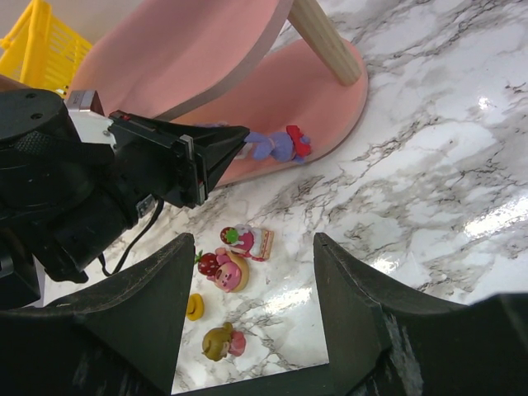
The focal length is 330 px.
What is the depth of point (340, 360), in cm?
9.9
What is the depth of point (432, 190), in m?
0.328
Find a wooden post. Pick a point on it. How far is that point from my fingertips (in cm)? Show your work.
Where the fingertips would meet: at (252, 242), depth ≈ 14.9 cm
Wooden post: at (308, 18), depth ≈ 29.0 cm
Forward = object depth - fingertip depth = 29.0 - 14.9 = 14.1 cm
Right of the fingertips ≈ 4.5 cm
Down from the fingertips ≈ -18.3 cm
Distance = √(forward² + right² + down²) = √(14.1² + 4.5² + (-18.3)²) = 23.5 cm
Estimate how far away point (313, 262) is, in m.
0.391
